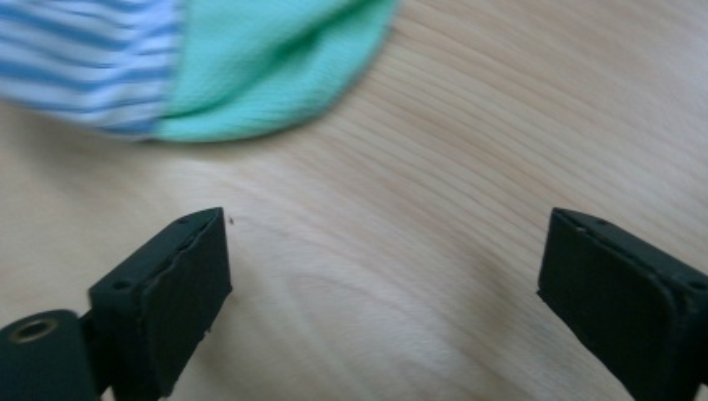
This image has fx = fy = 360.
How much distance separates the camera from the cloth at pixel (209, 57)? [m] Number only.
0.127
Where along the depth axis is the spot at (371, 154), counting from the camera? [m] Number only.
0.128
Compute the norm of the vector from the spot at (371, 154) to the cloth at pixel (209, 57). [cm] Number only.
6.6
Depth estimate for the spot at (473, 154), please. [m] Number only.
0.131
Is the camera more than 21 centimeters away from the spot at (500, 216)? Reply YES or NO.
NO
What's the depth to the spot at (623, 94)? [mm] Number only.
150
